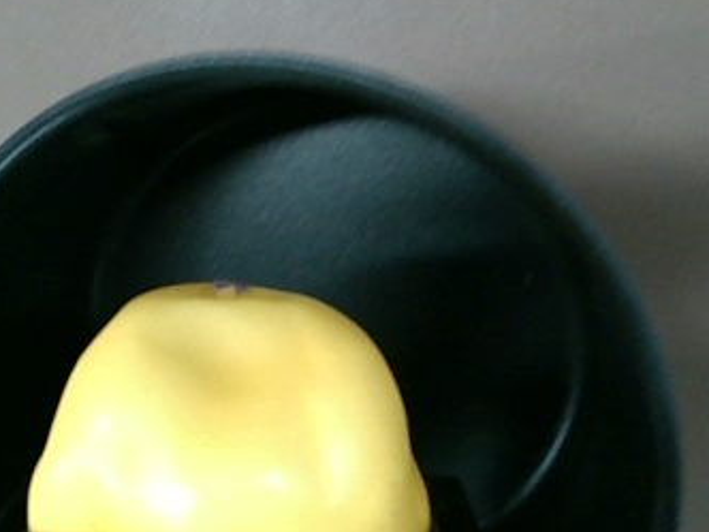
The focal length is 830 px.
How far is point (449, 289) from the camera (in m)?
0.237
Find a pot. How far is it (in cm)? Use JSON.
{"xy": [470, 253], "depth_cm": 23.5}
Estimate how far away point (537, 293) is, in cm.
23.3
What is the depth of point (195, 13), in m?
0.248
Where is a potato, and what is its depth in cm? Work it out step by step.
Pixel: (229, 522)
Edges: (28, 503), (428, 503)
Size in the image = 428 − 28 = 400 px
Real size ≈ 6.5 cm
Distance from the camera = focal length × real size / size in the image = 830 × 6.5 / 400 = 13.5 cm
